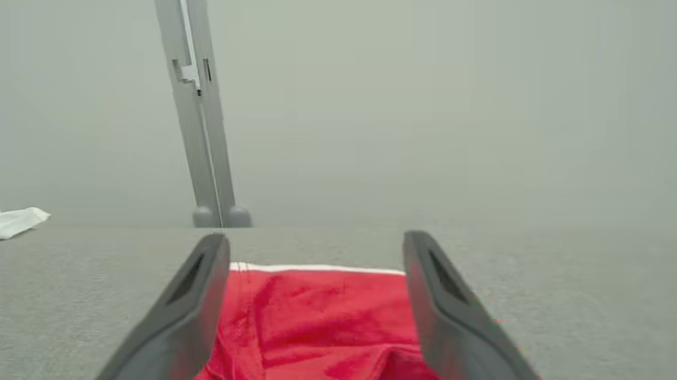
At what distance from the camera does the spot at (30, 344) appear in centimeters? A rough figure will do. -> 29 centimetres
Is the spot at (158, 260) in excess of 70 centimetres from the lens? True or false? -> False
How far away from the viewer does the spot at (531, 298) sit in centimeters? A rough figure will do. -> 34 centimetres
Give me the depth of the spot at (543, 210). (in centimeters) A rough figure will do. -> 80 centimetres
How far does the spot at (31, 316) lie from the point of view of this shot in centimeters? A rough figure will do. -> 31 centimetres
